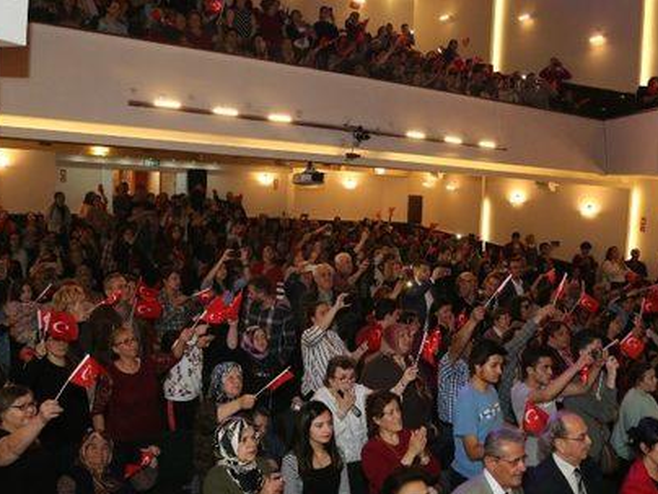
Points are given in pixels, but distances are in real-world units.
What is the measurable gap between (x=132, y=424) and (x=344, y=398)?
134cm

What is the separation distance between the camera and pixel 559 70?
617 inches

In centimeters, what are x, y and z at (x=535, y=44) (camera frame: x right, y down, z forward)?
(529, -519, 1895)

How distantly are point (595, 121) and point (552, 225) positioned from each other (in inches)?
117

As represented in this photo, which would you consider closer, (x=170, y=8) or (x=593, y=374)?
(x=593, y=374)

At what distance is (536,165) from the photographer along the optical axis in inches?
560

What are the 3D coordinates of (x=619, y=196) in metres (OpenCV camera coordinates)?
(6.29, -1.10, 15.73)

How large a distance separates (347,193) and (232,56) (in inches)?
398

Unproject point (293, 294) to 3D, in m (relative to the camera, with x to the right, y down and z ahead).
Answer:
(-0.35, 0.48, 7.63)

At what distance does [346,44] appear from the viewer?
12379 millimetres

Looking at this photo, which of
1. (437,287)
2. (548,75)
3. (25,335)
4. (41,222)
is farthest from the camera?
(548,75)

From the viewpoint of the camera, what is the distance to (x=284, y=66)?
11.5 meters

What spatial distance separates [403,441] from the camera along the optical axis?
13.2 feet

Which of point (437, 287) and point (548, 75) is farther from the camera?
point (548, 75)

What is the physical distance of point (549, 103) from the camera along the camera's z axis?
14.5 m

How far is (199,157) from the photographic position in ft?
53.5

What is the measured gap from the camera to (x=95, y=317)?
522 centimetres

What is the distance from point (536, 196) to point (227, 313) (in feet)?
43.6

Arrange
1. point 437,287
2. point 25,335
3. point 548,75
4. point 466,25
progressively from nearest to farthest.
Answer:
point 25,335 < point 437,287 < point 548,75 < point 466,25

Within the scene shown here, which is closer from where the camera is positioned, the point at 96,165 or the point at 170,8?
the point at 170,8

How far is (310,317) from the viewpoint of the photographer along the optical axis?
6685 millimetres

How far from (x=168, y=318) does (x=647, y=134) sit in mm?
10752

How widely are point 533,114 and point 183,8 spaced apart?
22.3ft
